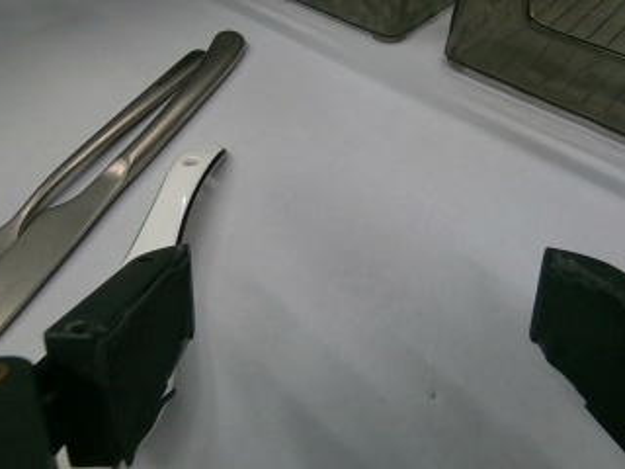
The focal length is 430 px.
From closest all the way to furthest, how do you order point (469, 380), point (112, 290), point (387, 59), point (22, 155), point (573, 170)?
point (112, 290) < point (469, 380) < point (573, 170) < point (22, 155) < point (387, 59)

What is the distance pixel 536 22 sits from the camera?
0.170 m

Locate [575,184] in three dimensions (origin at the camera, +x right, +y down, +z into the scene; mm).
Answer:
(103, -19, 163)

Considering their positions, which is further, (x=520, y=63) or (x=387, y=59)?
(x=387, y=59)

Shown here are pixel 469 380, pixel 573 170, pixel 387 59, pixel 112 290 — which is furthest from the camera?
pixel 387 59

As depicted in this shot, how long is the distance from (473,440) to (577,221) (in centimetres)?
9.1

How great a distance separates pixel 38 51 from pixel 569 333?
0.970 ft

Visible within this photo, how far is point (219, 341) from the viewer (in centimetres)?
13.3

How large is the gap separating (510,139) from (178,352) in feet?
0.523

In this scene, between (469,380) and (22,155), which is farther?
(22,155)

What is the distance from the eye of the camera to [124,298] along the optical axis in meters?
0.071

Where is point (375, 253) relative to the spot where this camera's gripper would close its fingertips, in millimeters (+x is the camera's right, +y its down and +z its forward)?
(11, 0, 36)

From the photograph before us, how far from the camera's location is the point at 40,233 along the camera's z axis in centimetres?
15.8

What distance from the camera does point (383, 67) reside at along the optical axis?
0.701 feet

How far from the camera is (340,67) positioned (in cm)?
21.6

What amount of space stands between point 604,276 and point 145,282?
0.271 ft

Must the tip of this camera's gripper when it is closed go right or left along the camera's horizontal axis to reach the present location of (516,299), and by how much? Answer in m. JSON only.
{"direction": "right", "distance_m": 0.055}

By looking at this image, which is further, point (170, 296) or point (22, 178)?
point (22, 178)

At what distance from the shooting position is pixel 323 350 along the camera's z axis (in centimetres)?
12.8

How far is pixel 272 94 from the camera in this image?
0.206 metres

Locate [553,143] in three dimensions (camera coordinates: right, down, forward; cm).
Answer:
(10.2, -3.8, 17.7)

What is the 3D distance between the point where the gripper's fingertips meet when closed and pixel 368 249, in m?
0.039

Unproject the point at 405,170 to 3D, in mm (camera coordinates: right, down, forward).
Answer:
(38, -26, 171)

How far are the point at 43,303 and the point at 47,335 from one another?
0.325 ft

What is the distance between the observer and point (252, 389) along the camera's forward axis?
0.123 metres

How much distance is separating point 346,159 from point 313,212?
0.031 meters

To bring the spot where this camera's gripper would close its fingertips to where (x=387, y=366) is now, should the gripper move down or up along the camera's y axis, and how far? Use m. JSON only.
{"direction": "down", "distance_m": 0.032}
